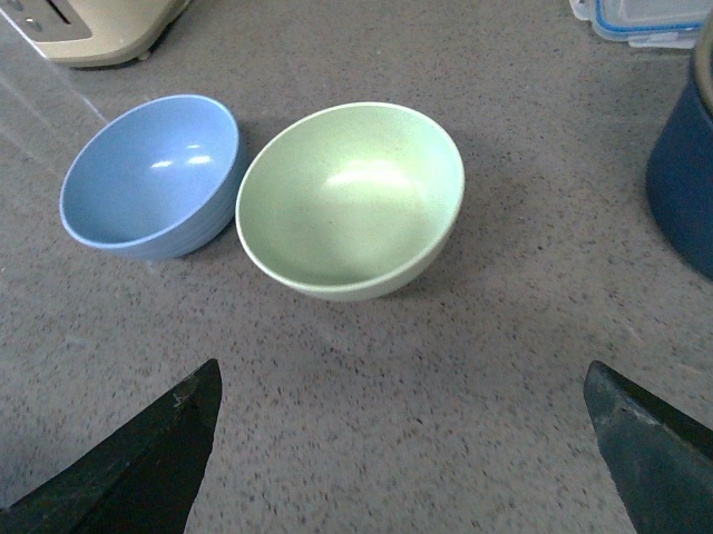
How far is point (312, 371) from me, looking through this camera (cm)?
=> About 26 centimetres
Can you tell how far point (437, 405) is from the camera (cm)?
=> About 24 centimetres
By what amount is the green bowl @ (352, 200) deeper than point (263, 398) (cm)?
=> About 4 centimetres
How far does the green bowl @ (352, 200) sit from point (36, 403) (cm)?
=> About 25 centimetres
What's the depth of point (36, 403) in this frame (cm)?
=> About 29 centimetres
Please compute the straight-line distance between point (312, 371) and point (399, 43). In cm, please.
=> About 30 centimetres
